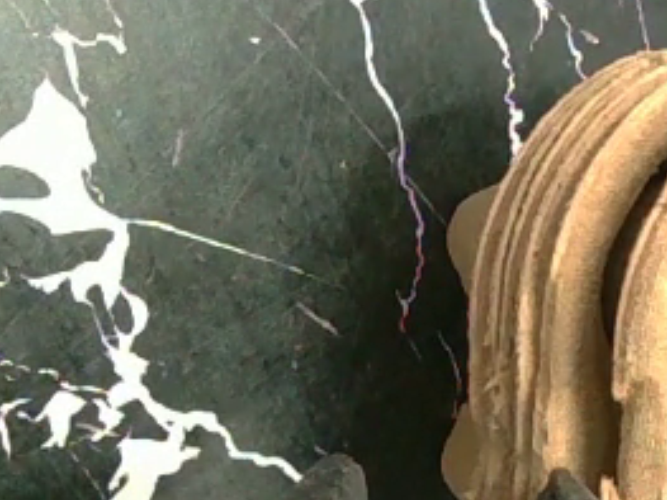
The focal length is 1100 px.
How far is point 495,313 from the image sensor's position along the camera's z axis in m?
0.153

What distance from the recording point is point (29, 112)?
0.545 feet

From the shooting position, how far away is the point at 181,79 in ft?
0.579

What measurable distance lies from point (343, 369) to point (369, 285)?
16 mm

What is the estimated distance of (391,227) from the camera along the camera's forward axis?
19.9 centimetres

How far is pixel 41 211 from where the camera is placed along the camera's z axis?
168 millimetres

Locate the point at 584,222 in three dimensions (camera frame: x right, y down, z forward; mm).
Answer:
(34, -4, 144)

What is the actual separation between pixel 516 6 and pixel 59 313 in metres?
0.100

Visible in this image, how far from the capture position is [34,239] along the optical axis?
6.60 inches

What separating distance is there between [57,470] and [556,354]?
0.080 metres

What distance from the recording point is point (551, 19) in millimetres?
212

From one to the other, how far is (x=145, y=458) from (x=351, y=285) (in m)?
0.046

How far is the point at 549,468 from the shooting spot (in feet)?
0.473

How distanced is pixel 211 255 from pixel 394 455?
0.053 metres

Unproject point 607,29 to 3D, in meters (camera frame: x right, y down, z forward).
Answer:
(0.055, -0.044, 0.219)

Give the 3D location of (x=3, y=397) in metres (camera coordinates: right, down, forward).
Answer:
(-0.048, 0.022, 0.167)

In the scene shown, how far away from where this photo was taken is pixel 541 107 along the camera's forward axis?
0.213 metres

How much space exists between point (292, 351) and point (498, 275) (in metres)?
0.051
